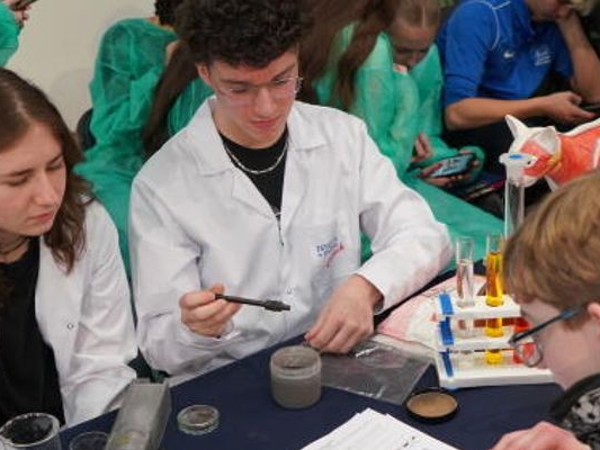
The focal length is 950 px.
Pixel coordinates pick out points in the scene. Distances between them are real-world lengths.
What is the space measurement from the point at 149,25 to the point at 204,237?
128cm

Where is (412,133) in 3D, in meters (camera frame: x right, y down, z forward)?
(0.36, -0.29, 3.02)

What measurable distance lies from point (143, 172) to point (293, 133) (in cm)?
34

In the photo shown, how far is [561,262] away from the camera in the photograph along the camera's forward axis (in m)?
1.04

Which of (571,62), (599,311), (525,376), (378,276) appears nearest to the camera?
(599,311)

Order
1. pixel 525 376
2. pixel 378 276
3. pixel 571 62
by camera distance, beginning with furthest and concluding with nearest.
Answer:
pixel 571 62
pixel 378 276
pixel 525 376

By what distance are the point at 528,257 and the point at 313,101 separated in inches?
66.7

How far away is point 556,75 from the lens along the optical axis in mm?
4007

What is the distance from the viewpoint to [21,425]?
1357mm

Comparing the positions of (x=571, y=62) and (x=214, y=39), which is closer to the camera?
(x=214, y=39)

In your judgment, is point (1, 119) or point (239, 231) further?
point (239, 231)

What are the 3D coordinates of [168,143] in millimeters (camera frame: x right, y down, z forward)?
(-289, -178, 2088)

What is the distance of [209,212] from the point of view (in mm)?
2028

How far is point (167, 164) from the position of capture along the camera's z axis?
6.70 ft

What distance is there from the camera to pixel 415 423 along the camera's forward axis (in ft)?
4.90

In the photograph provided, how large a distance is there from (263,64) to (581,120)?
2.13 metres

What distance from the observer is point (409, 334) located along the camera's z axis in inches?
68.7

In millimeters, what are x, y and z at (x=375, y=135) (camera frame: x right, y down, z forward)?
(230, -273, 2914)

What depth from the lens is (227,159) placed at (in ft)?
6.67

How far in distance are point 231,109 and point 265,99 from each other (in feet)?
0.38

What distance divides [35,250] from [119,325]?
0.24m

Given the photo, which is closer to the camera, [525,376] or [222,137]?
[525,376]

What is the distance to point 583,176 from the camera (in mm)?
1099
